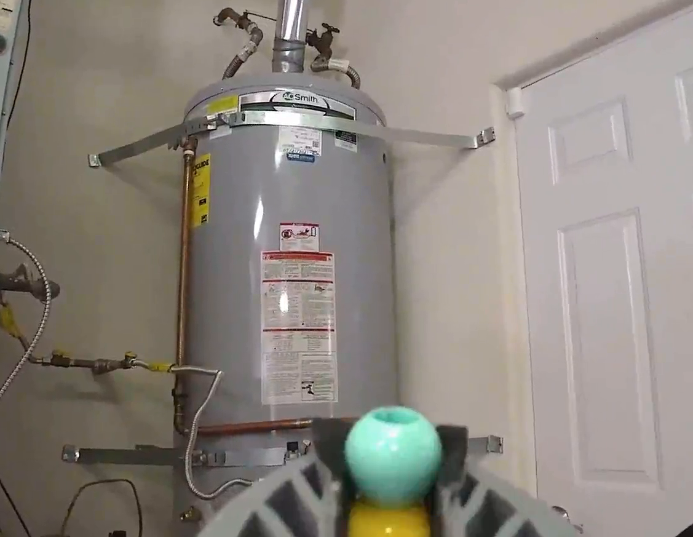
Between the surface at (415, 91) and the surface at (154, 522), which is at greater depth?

My answer is the surface at (415, 91).

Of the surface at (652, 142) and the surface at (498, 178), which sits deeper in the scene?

That would be the surface at (498, 178).

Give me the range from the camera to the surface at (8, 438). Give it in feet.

Estimated at 5.1 feet.

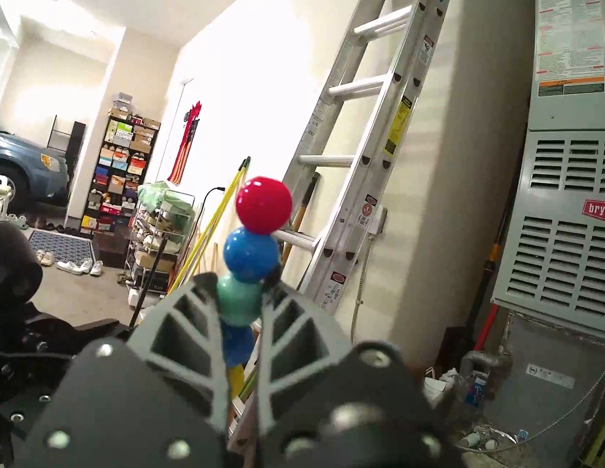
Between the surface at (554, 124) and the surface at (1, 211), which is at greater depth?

My answer is the surface at (1, 211).

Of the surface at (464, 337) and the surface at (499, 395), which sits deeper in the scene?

That would be the surface at (464, 337).

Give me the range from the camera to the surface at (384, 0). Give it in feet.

Estimated at 4.8 feet.

